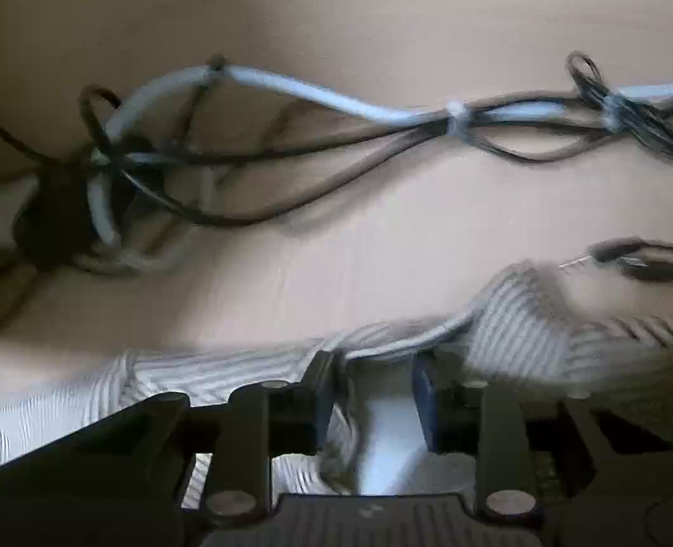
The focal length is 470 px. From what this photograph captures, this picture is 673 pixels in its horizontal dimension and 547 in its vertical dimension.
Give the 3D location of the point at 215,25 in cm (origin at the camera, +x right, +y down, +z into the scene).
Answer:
(-6.3, -12.2, 21.1)

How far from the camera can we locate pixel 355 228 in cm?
22.0

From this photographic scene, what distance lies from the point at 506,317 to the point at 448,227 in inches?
3.00

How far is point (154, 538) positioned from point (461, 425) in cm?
5.8

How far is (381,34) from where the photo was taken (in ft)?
0.664

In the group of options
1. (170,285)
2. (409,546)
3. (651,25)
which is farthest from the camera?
(170,285)

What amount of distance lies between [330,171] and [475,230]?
84mm

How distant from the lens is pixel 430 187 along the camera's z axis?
21.8 centimetres

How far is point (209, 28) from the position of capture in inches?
8.35

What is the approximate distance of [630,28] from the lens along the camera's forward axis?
0.167 metres

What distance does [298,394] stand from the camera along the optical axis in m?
0.094

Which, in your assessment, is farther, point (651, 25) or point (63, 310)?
point (63, 310)

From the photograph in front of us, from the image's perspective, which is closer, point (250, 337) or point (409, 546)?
point (409, 546)

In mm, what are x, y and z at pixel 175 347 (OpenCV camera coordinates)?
(-76, 35, 214)

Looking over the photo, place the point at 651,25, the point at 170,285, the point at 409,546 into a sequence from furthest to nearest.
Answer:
the point at 170,285, the point at 651,25, the point at 409,546

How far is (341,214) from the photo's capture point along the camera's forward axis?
228 millimetres

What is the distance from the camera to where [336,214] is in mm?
229

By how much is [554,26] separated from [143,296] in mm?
244

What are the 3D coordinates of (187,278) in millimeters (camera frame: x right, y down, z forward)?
(-77, 3, 238)

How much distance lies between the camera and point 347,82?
0.731 ft

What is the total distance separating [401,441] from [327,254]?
0.104 m

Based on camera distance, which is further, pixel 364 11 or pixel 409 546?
pixel 364 11

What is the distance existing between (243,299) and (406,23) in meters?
0.147
